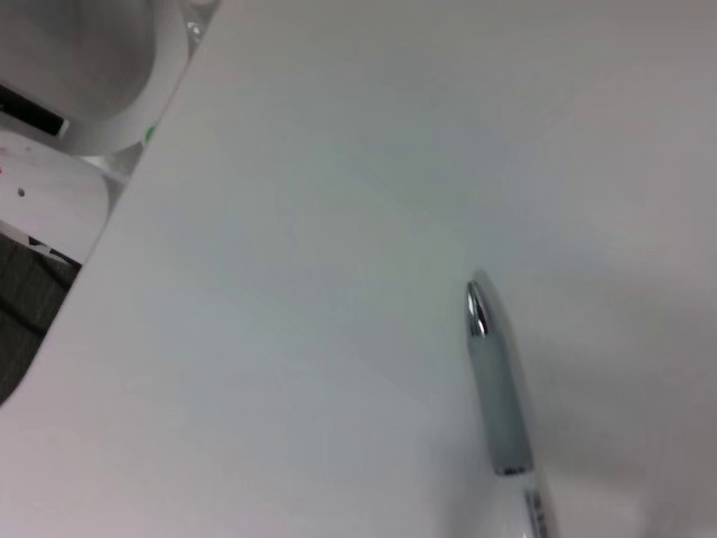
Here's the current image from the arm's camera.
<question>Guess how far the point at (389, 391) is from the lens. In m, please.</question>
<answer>About 0.207 m</answer>
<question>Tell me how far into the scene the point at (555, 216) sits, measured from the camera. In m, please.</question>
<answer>About 0.207 m</answer>
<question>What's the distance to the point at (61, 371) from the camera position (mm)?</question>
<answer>About 216 mm</answer>
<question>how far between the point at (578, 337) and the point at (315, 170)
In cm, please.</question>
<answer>About 9.6 cm</answer>
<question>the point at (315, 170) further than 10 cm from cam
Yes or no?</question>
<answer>Yes</answer>
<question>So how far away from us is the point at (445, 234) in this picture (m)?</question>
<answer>About 0.209 m</answer>
